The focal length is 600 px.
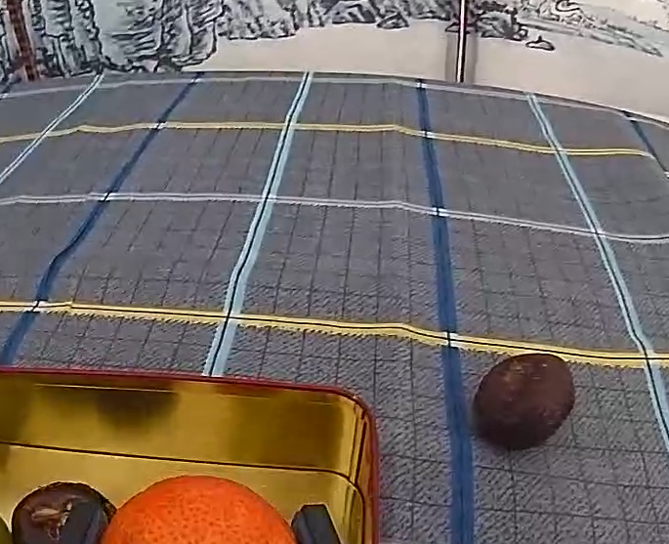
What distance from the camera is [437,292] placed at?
0.302 m

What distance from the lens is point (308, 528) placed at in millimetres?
102

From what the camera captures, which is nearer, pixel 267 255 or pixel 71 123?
pixel 267 255

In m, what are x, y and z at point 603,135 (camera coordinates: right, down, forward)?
(0.233, -0.121, 0.472)

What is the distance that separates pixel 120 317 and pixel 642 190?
35.9 cm

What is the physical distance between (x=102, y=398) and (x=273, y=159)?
0.831 ft

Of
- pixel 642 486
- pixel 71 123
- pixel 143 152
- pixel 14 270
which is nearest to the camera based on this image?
pixel 642 486

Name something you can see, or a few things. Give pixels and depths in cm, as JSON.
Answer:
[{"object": "dark fruit", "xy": [524, 400], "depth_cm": 21.7}, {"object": "gold tin", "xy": [107, 408], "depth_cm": 19.3}]

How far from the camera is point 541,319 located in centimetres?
29.0

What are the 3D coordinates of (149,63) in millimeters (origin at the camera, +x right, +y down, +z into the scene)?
(-198, -244, 639)

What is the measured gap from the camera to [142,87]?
53.0 centimetres

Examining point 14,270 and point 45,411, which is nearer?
point 45,411

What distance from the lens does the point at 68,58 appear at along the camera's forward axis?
0.620 meters

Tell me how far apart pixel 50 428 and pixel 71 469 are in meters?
0.020

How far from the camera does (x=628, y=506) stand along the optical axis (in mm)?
208

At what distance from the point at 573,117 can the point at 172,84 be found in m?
0.365

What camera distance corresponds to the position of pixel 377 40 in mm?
645

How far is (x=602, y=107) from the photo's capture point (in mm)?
534
